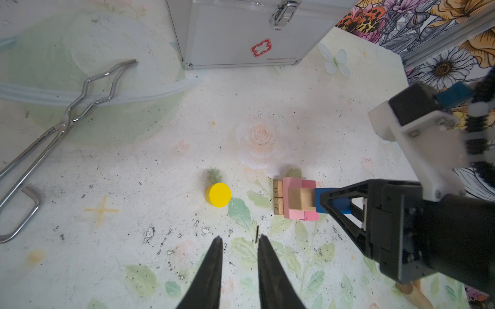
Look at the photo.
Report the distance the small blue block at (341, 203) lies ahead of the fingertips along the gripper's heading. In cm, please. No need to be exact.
10 centimeters

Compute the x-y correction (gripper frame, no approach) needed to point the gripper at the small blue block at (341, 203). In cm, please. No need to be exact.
Right 13 centimeters, down 7 centimeters

